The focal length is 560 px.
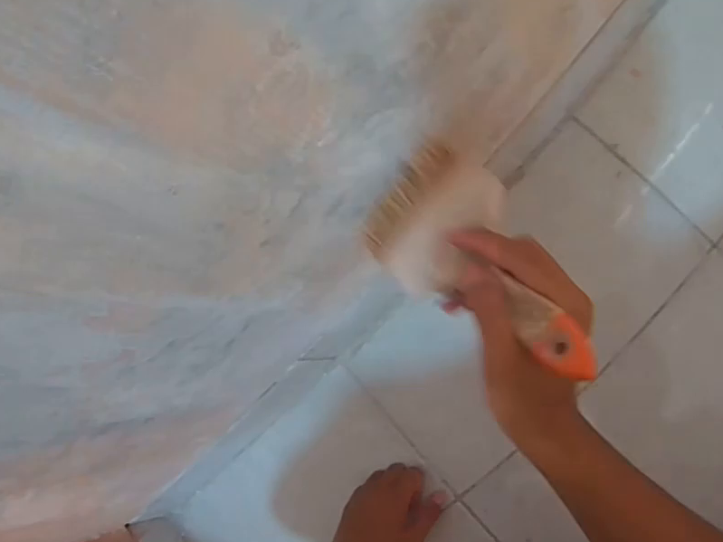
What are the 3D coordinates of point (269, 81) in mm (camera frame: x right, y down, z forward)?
(-46, -95, 266)

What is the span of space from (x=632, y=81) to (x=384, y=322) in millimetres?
408

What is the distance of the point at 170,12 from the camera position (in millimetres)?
195

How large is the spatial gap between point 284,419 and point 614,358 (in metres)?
0.410

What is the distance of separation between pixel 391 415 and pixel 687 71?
0.529 metres

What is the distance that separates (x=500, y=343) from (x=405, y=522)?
1.103 ft

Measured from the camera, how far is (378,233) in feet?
1.383

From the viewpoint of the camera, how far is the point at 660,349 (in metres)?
0.532

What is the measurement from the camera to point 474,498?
603mm

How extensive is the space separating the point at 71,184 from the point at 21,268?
5.7 centimetres

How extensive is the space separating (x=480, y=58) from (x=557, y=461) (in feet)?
0.939

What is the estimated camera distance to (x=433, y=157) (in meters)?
0.392

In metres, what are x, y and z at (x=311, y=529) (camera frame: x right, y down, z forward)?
(-0.061, 0.343, 0.679)

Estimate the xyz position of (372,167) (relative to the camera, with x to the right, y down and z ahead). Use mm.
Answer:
(8, -74, 397)

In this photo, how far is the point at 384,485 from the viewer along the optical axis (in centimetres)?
60.2

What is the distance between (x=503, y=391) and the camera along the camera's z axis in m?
0.332

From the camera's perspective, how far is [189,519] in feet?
2.450

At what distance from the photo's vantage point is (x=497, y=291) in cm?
32.1
